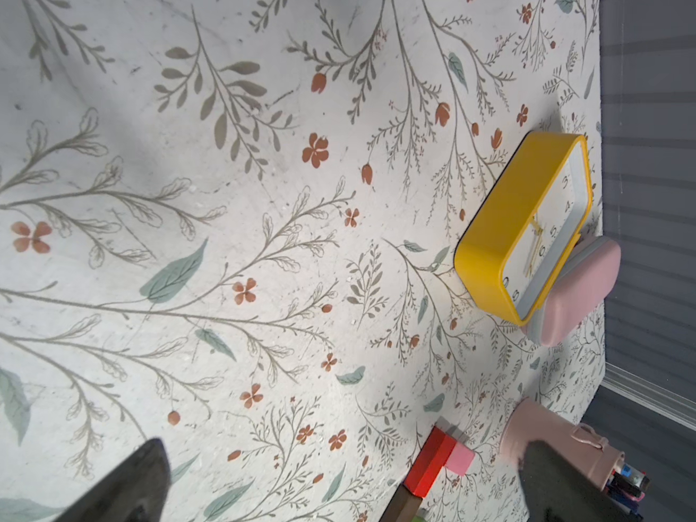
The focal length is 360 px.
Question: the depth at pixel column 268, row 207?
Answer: about 18.2 centimeters

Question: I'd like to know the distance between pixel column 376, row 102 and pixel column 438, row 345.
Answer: about 20.3 centimeters

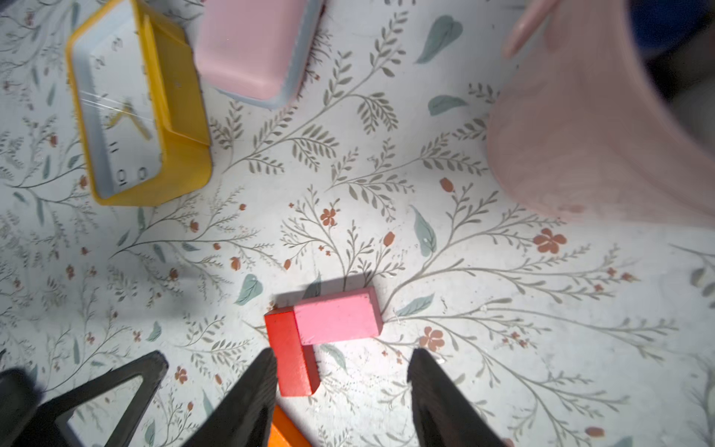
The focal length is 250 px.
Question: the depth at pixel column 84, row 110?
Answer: about 22.0 centimeters

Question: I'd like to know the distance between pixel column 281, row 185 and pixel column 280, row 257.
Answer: about 5.5 centimeters

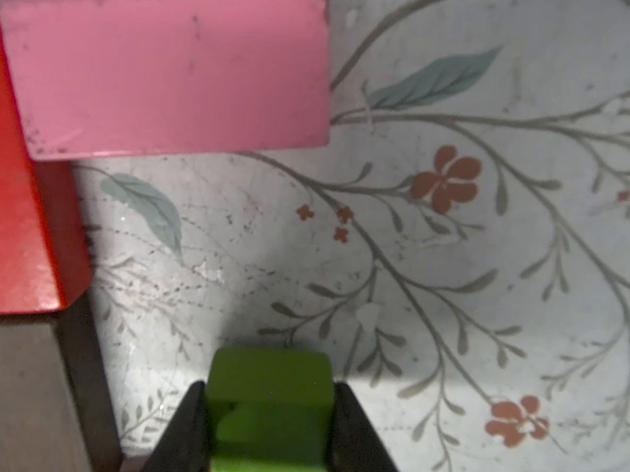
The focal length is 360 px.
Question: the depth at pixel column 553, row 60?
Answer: about 8.4 centimeters

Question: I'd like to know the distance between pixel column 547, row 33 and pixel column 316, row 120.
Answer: about 5.7 centimeters

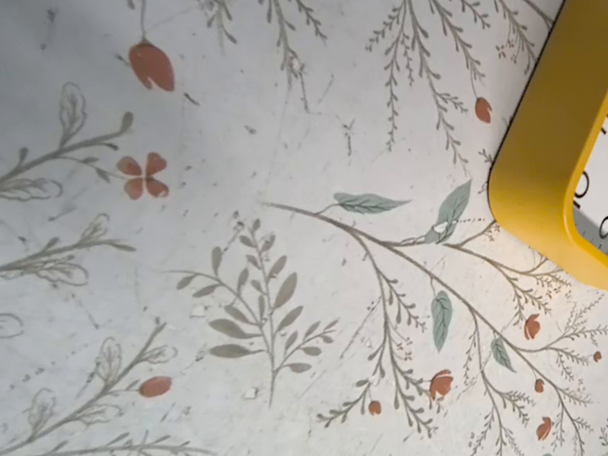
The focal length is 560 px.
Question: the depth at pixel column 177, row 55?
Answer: about 17.0 centimeters

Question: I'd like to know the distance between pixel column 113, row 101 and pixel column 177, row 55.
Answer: about 1.9 centimeters

